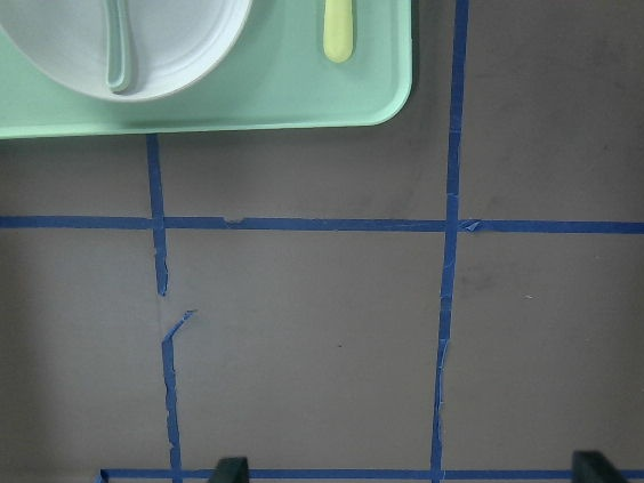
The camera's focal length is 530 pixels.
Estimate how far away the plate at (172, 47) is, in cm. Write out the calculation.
Real size ~ 14.8 cm
Edges: (19, 51), (228, 51)
Size in the image = 228 - 19 = 209 px
Distance from the camera = focal length * real size / size in the image = 530 * 14.8 / 209 = 37.5 cm
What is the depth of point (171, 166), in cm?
42.4
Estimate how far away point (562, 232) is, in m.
0.445
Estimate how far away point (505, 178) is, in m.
0.433
